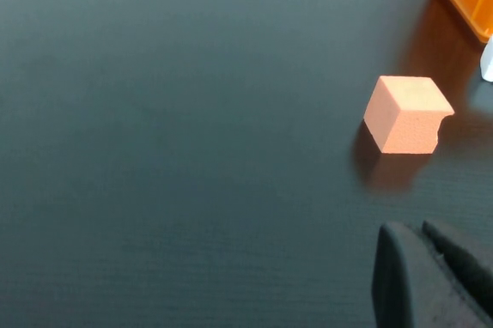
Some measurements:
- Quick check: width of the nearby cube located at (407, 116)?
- About 6 centimeters.
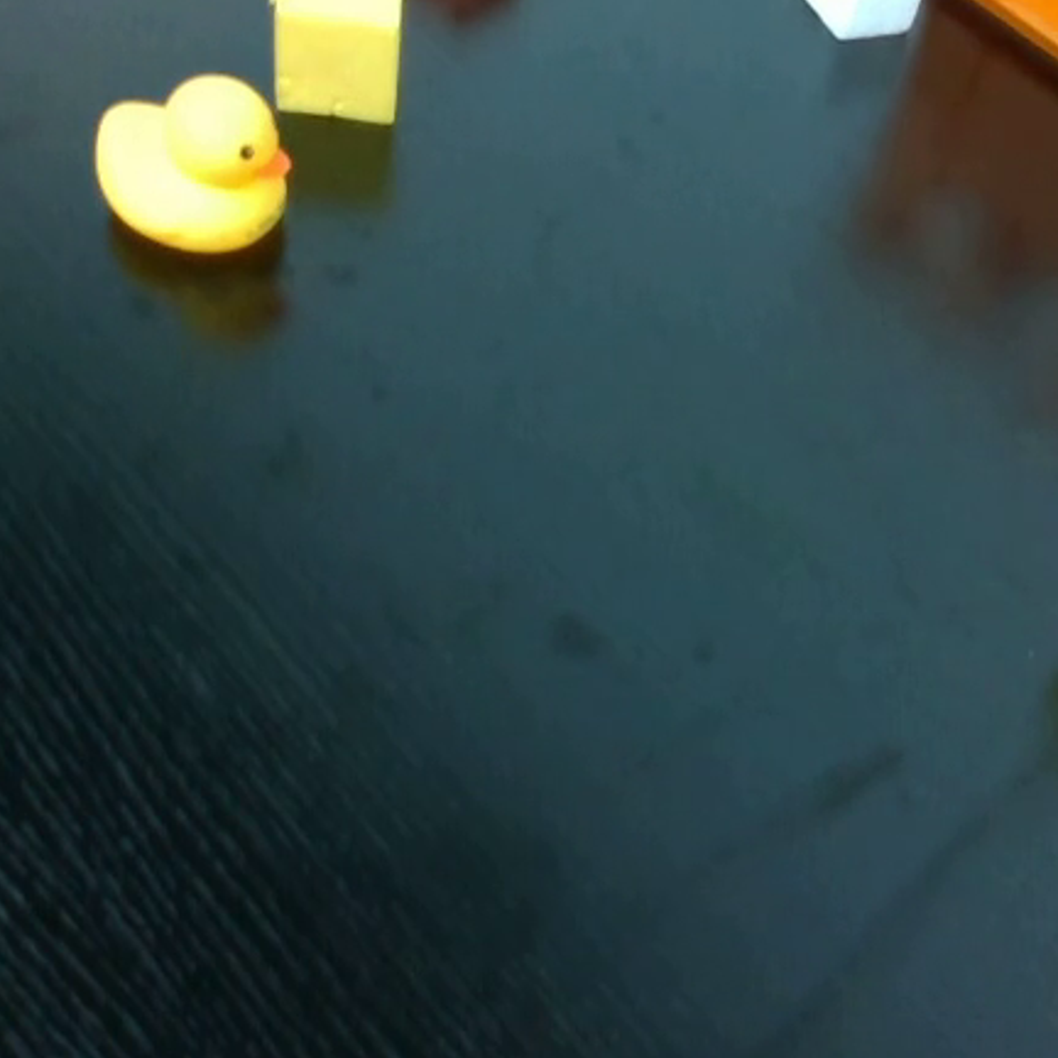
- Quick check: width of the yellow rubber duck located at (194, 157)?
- About 5 centimeters.
